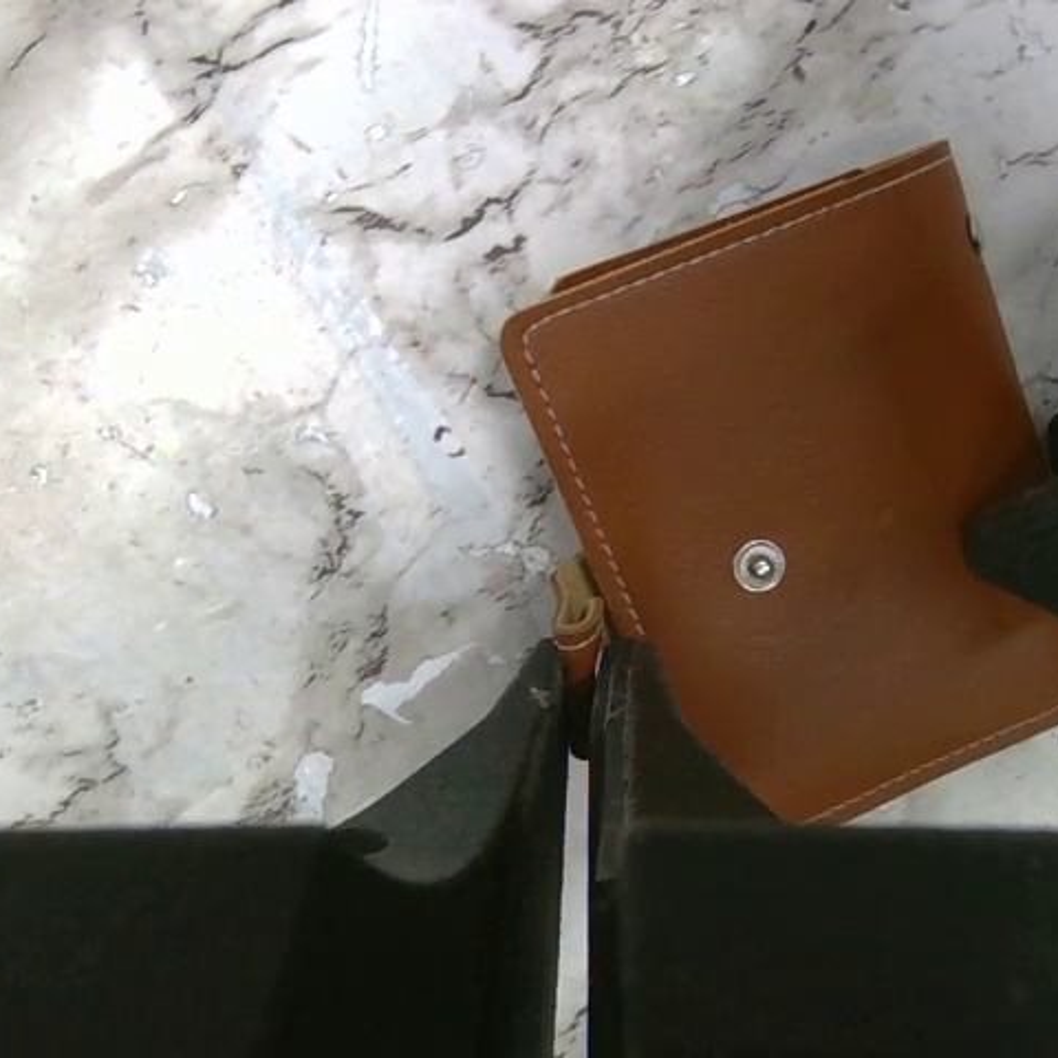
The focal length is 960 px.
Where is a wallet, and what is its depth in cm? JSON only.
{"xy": [768, 373], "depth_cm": 14.9}
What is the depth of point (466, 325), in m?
0.154
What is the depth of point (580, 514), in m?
0.148
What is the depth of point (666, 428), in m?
0.147
